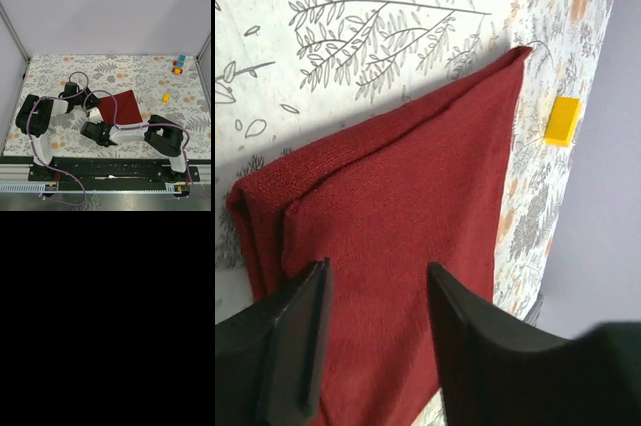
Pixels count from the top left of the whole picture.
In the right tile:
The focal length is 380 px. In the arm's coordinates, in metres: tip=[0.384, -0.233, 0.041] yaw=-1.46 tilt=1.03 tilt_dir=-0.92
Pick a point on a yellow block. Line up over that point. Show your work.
Yellow block: at (562, 121)
Where the gripper would land: (333, 249)
Offset right in the picture ≈ 0.373 m
Offset up in the picture ≈ 0.005 m
Picture right, in the arm's axes = (cos(yaw), sin(yaw)) = (cos(-1.46), sin(-1.46)) = (0.111, -0.994)
Picture up, in the arm's axes = (-sin(yaw), cos(yaw)) = (0.994, 0.111)
Move = offset right · picture right + offset up · picture up = 0.373 · (0.111, -0.994) + 0.005 · (0.994, 0.111) = (0.046, -0.370) m
New position = tip + move = (0.384, -0.233) + (0.046, -0.370) = (0.430, -0.603) m
Length of the move = √(0.046² + (-0.370)²) = 0.373 m
Lined up before moving (within 0.02 m)? 0.373 ≥ 0.02, so no
